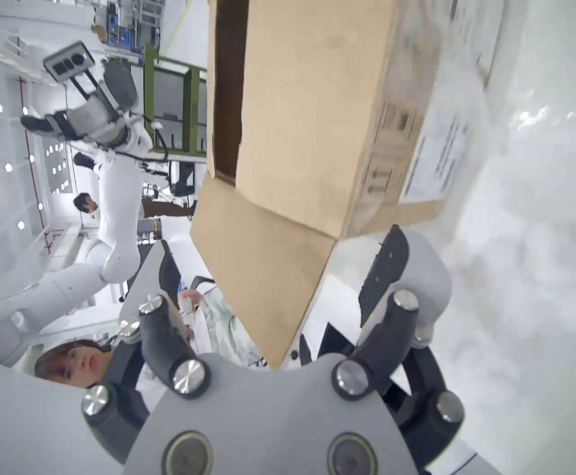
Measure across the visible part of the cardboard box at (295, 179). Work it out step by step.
Actual size ≈ 32.1 cm
Endpoints: (208, 172), (445, 192)
Size in the image = √((445 - 208)² + (192 - 172)²) = 238 px
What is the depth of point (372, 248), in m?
0.303
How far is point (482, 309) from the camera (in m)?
0.199
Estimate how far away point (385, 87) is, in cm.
10.5
